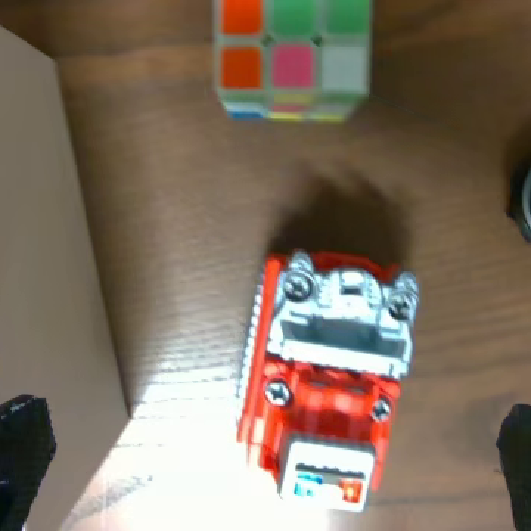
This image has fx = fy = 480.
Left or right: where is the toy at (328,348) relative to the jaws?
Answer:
right
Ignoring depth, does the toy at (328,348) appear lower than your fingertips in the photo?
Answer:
no
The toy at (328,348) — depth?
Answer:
17.7 cm
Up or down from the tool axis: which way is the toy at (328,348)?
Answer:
down
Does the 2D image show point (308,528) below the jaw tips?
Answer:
yes
